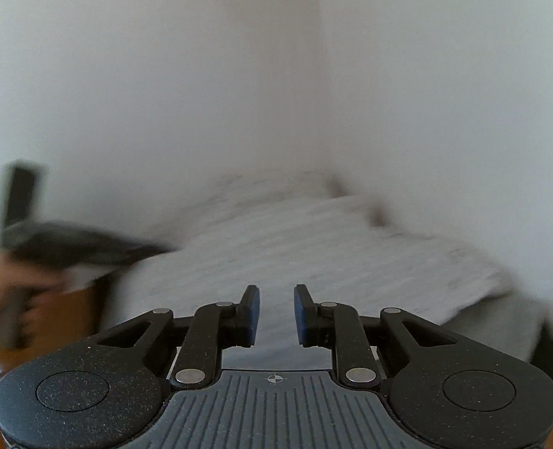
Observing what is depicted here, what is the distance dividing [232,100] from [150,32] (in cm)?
14.1

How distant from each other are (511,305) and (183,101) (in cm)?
39.3

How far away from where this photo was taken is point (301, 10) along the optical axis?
32.2 centimetres

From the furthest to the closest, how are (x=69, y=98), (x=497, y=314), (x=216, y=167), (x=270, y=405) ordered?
(x=216, y=167) > (x=69, y=98) > (x=497, y=314) > (x=270, y=405)

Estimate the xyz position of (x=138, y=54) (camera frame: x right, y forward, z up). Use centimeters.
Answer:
(-15.8, 26.4, 19.6)

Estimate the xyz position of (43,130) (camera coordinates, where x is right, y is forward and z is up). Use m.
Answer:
(-0.252, 0.227, 0.103)

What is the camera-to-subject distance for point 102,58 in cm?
24.2

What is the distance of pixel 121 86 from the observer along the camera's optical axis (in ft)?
0.872

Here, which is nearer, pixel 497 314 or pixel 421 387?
pixel 421 387

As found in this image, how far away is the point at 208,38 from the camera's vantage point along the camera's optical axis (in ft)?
0.994

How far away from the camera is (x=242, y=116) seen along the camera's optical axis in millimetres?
358

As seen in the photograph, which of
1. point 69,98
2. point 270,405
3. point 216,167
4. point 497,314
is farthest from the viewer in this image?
point 216,167

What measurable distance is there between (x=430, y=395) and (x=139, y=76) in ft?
1.179

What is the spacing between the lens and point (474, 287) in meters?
0.186

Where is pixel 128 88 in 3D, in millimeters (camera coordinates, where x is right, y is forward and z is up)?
(-167, 271, 154)

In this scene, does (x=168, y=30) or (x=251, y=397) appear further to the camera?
(x=168, y=30)

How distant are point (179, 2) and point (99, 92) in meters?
0.150

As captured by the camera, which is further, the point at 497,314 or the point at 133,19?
the point at 133,19

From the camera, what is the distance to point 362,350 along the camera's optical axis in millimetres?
66

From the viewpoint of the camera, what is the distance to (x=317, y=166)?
1.424 ft

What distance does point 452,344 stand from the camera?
0.060m

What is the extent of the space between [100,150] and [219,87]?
0.164m

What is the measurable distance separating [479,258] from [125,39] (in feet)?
1.401
